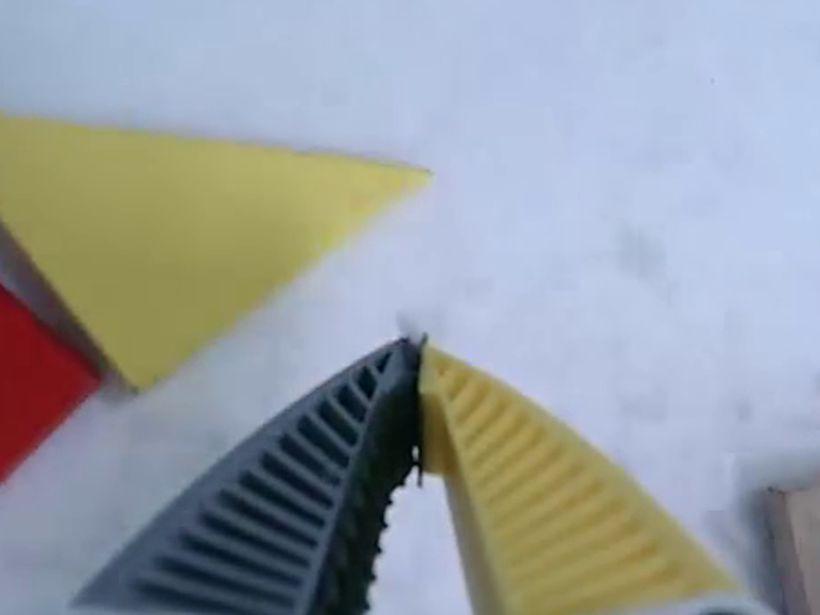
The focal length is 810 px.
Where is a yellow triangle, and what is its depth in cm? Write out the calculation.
Location: (163, 235)
Endpoints: (143, 385), (173, 136)
Apparent size = √((173 − 143)² + (385 − 136)²) = 251 px
Real size ≈ 4.8 cm
Depth = focal length × real size ÷ apparent size = 810 × 4.8 ÷ 251 = 15.5 cm
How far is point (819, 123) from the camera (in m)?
0.192
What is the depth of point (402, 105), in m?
0.177
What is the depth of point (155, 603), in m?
0.077
